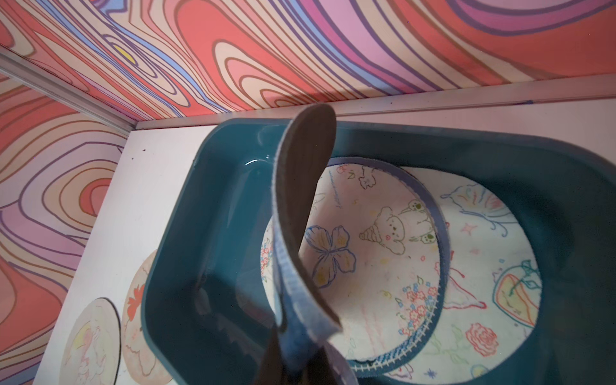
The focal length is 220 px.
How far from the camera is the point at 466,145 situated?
15.6cm

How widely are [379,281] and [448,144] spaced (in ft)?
0.382

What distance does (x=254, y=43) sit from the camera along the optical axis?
26.1cm

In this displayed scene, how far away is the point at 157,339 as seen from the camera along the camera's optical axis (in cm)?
22.2

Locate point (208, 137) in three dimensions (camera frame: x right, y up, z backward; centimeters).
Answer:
(-11.4, 6.5, -27.4)

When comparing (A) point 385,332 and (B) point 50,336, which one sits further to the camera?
(B) point 50,336

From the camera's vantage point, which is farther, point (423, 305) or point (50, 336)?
point (50, 336)

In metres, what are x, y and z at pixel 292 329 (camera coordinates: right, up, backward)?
(-0.002, -0.037, -0.062)

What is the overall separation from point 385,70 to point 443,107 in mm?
76

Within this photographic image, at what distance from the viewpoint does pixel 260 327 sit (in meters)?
0.246

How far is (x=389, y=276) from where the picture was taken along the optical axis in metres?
0.184

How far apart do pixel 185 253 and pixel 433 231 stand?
0.279 m

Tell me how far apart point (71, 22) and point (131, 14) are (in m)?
0.121

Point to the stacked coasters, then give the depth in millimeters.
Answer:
[383, 239], 192 millimeters

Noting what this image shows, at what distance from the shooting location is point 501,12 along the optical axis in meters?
0.172

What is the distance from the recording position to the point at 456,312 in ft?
0.572

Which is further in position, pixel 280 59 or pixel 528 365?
pixel 280 59

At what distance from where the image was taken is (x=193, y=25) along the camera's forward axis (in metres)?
0.259
